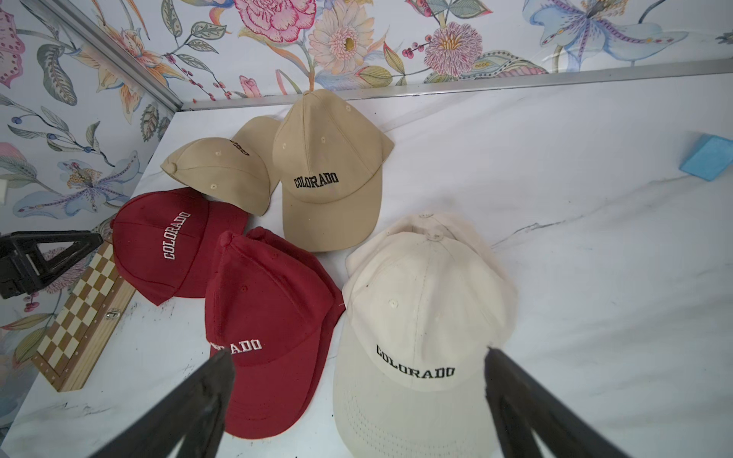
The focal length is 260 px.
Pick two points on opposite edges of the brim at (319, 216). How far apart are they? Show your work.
True size ≈ 16.6 cm
Endpoints: (283, 224), (380, 203)
Size in pixels = √((380 - 283)² + (224 - 203)²) = 99 px
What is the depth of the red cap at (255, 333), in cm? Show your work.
True size ≈ 14.8 cm
Endpoints: (205, 323), (327, 349)
Size in pixels = √((327 - 205)² + (349 - 323)²) = 125 px
Depth = focal length × true size / size in pixels = 260 × 14.8 / 125 = 30.8 cm
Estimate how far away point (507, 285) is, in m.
0.241
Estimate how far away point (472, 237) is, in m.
0.244
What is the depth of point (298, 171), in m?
0.380
